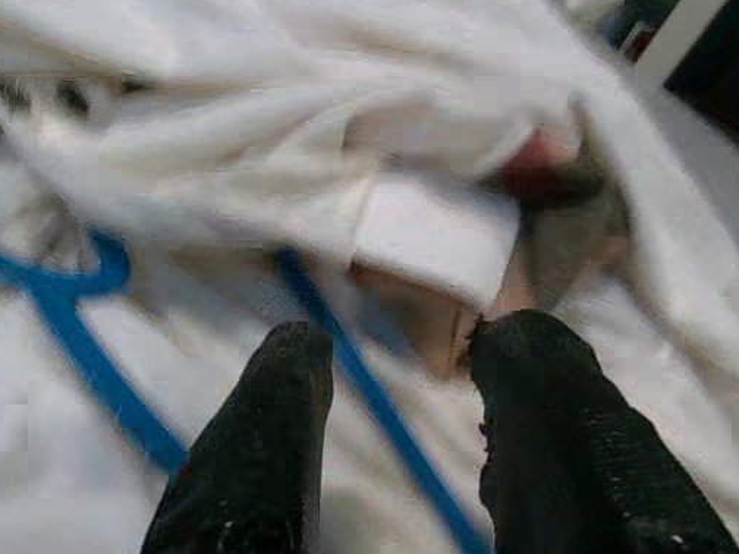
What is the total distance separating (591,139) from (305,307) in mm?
108

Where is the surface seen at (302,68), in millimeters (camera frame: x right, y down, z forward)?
(-20, -63, 177)

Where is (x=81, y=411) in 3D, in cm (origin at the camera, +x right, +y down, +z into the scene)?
(-6.8, 3.1, 13.5)

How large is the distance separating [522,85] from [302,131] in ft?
0.24

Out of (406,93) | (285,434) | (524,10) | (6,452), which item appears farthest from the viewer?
(524,10)

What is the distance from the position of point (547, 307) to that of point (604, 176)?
0.04 m

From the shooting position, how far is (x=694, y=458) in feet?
0.58

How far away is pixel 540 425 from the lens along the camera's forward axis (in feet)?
0.24

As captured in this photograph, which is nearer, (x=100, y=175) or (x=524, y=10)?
(x=100, y=175)

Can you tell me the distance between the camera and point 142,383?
5.66 inches

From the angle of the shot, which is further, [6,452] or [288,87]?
[288,87]

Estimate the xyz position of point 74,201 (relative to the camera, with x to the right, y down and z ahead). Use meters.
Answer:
(-0.077, -0.020, 0.151)

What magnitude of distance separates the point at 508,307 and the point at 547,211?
0.106 ft

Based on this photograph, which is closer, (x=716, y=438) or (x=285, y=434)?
(x=285, y=434)

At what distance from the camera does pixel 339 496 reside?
142mm

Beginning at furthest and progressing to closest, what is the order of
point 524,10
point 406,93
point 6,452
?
1. point 524,10
2. point 406,93
3. point 6,452

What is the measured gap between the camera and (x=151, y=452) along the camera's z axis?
132 mm

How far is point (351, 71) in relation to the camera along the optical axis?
0.18 meters

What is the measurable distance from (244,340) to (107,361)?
3.7 centimetres

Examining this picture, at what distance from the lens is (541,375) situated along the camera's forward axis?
8.0 centimetres

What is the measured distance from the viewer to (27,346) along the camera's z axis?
0.14 metres

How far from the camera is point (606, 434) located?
67 mm

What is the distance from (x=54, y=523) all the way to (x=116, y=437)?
21 millimetres
